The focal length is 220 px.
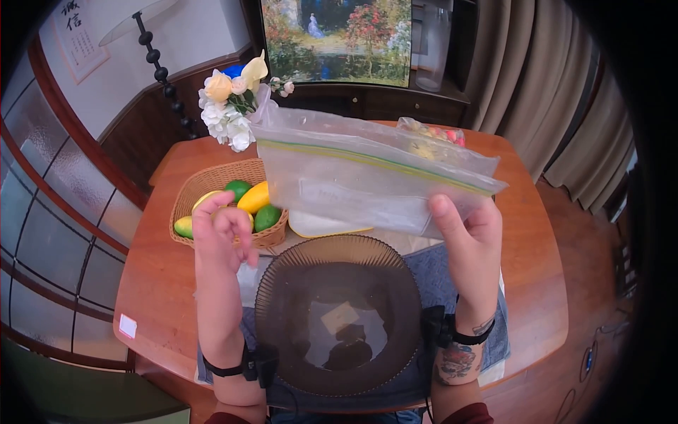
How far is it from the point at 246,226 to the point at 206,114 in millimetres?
336

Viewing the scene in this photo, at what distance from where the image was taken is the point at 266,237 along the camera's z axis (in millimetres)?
383

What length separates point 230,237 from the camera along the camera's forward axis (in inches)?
8.84

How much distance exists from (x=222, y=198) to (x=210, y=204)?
1.3 centimetres

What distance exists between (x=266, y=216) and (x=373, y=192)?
29.9 cm

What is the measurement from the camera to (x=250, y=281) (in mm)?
405

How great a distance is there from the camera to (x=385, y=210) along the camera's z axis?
0.565ft

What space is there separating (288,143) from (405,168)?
79 millimetres

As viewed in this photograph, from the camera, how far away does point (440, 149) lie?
0.367 ft

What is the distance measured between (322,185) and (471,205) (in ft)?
0.399

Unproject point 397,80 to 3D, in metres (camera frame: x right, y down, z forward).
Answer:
(0.331, -0.548, 0.680)

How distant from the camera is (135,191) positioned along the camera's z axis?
39.85 inches

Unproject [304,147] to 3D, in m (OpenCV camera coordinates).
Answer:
(-0.006, -0.049, 0.139)

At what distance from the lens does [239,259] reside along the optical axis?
0.230 metres

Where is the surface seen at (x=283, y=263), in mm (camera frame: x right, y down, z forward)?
(-51, 74, 366)

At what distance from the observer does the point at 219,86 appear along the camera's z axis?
0.321 meters

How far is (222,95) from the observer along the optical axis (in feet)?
1.110
